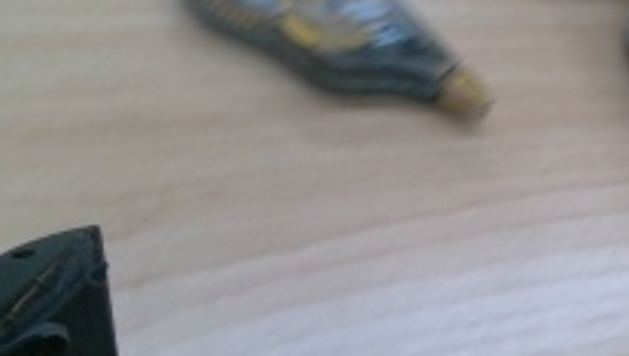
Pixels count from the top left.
Input: From this vantage point, how far off is the tape dispenser at (326,4), in cm? Reply in plain English.
Output: The tape dispenser at (326,4) is at a depth of 18.9 centimeters.
Input: Does the spot at (284,308) or the spot at (390,1) sit farther from the camera? Reply in plain English.
Output: Comparing how far the spot at (284,308) and the spot at (390,1) are from the camera, the farther is the spot at (390,1).
Input: Work out how far the spot at (502,165) is from the camera's viewpoint. (in cm) Reply in plain English.
Output: The spot at (502,165) lies at roughly 18.1 centimeters from the camera.
Input: From this vantage point, how far off is the spot at (378,275), in cm? Reply in plain English.
Output: The distance from the camera to the spot at (378,275) is 16.0 centimeters.
